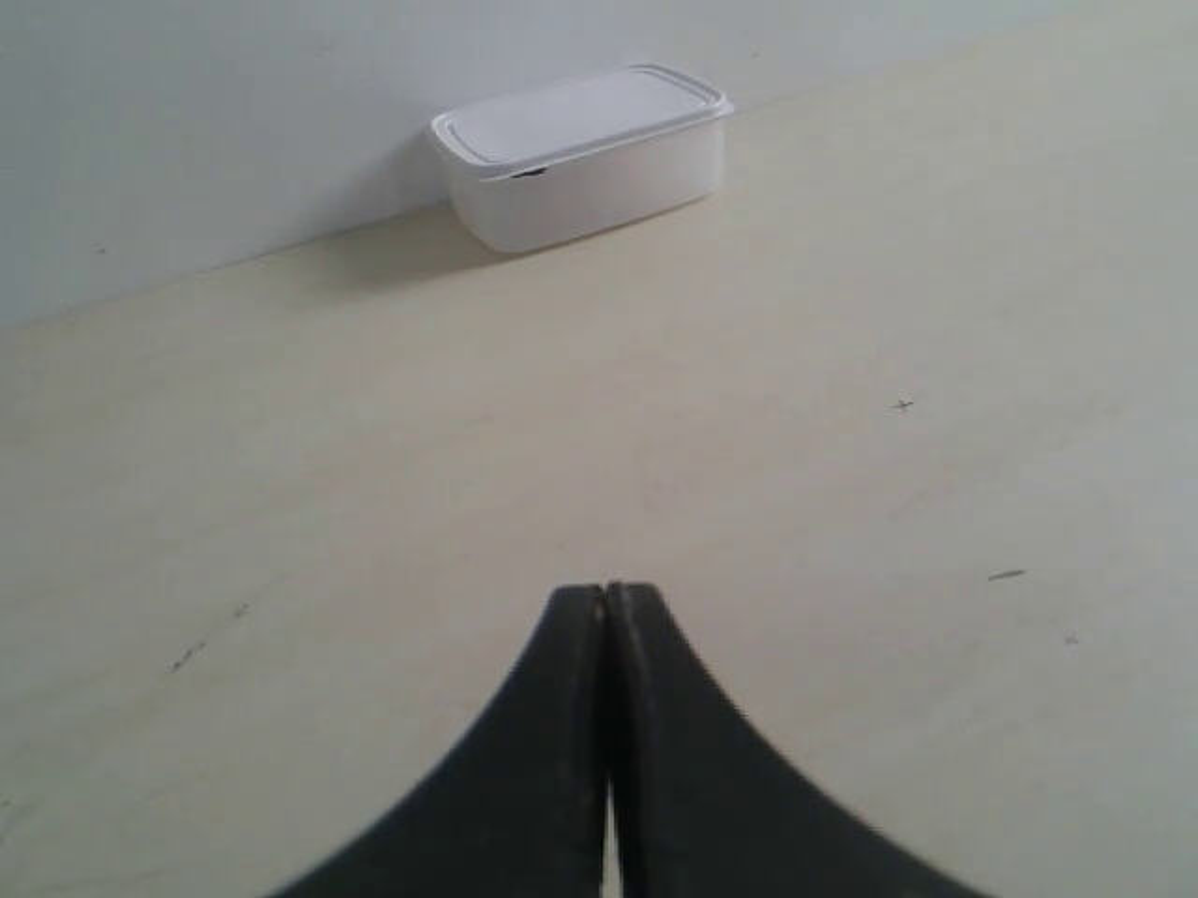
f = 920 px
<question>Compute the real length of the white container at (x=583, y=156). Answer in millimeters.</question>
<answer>188 millimeters.</answer>
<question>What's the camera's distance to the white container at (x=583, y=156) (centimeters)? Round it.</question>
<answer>56 centimeters.</answer>
